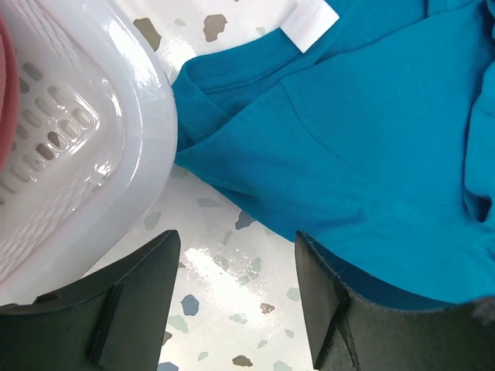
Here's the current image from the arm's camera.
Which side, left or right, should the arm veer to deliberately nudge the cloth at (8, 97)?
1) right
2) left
2
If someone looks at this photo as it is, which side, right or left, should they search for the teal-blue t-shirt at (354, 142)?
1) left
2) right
2
